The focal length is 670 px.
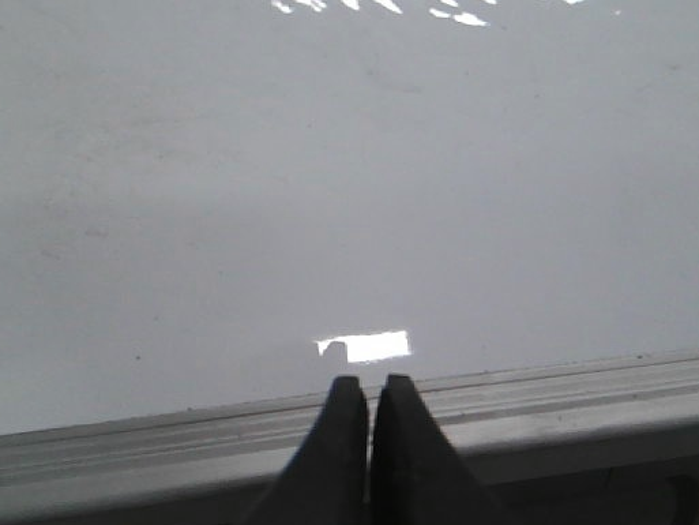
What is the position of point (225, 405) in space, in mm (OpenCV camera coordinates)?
(-33, 38, 181)

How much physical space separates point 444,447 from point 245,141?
0.418ft

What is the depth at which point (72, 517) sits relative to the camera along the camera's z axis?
0.166m

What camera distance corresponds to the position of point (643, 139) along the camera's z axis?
0.678 ft

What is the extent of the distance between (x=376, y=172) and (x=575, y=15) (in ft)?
0.289

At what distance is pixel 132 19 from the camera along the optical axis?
19.7cm

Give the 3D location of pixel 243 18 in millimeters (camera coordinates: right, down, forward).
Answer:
(-32, -73, 201)

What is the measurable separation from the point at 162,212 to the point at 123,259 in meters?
0.016

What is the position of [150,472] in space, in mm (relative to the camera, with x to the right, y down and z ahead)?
(-48, 51, 169)

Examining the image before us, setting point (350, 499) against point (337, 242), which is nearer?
point (350, 499)

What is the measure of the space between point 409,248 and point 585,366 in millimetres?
59

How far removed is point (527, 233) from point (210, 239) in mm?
91

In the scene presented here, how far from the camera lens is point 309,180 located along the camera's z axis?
19.2 centimetres

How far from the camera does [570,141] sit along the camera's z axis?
20.3cm

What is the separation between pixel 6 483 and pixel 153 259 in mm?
63

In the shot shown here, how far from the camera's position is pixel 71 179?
0.188 meters

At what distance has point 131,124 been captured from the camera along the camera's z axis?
7.58 inches

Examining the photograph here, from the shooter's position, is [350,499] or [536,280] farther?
[536,280]

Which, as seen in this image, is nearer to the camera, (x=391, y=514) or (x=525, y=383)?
(x=391, y=514)

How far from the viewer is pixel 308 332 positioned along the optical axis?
0.604ft

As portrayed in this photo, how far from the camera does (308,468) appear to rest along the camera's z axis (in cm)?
8.4
